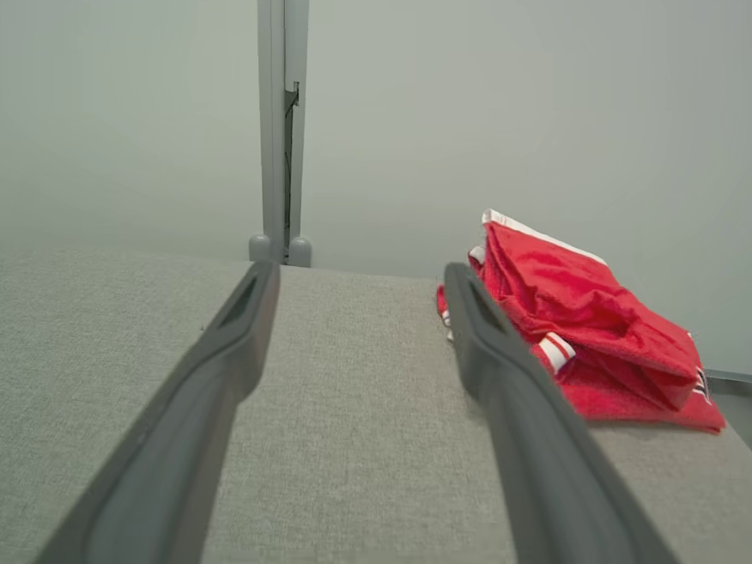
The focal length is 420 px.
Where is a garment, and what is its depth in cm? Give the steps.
Pixel: (582, 331)
Opposite edges: (483, 248), (705, 432)
Apparent size = √((705 − 483)² + (432 − 248)²) = 288 px
Physical size ≈ 22.2 cm
Distance = focal length × physical size ÷ apparent size = 420 × 22.2 ÷ 288 = 32.4 cm
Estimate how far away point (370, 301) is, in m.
0.412
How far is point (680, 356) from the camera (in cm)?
27.6
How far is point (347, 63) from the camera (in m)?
0.604
